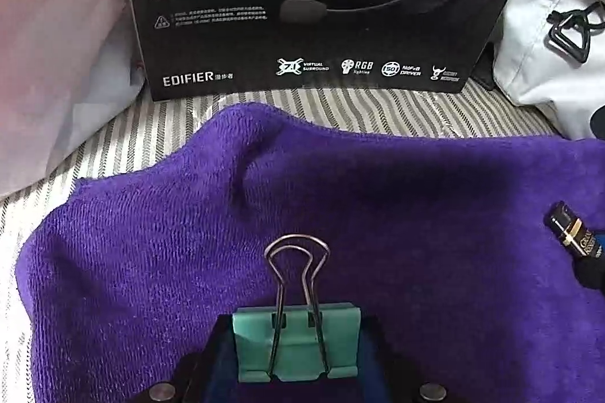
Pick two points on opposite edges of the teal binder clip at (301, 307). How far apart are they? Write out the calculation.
Real span ≈ 3.8 cm
Edge pixels: (238, 309), (354, 306)
Span in the image = sqrt((354 - 238)^2 + (309 - 306)^2) = 116 px
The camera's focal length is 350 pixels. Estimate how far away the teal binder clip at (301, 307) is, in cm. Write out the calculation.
Depth = focal length * real span / span in the image = 350 * 3.8 / 116 = 11.5 cm
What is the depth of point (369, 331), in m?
0.11
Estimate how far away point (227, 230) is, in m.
0.12
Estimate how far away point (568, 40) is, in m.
0.15
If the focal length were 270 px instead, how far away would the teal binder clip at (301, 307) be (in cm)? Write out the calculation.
Depth = focal length * real span / span in the image = 270 * 3.8 / 116 = 8.8 cm
